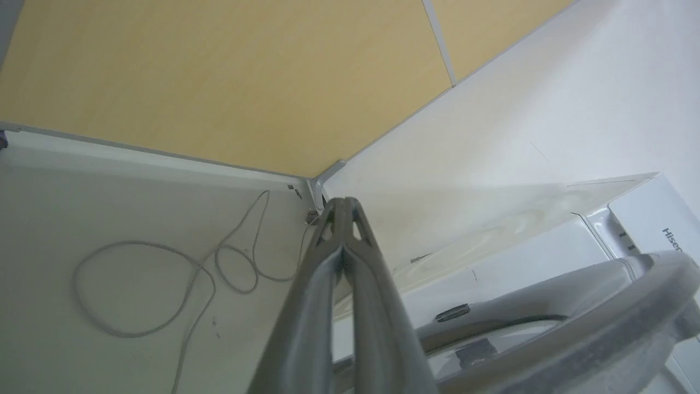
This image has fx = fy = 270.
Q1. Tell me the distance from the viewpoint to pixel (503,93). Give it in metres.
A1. 0.950 metres

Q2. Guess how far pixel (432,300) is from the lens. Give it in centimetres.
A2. 51.7 centimetres

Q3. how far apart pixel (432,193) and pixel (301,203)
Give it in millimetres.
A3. 565 millimetres

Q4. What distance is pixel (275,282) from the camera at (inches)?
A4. 33.0 inches

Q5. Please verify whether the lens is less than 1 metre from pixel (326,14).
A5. yes

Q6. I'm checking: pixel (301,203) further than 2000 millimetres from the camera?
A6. no

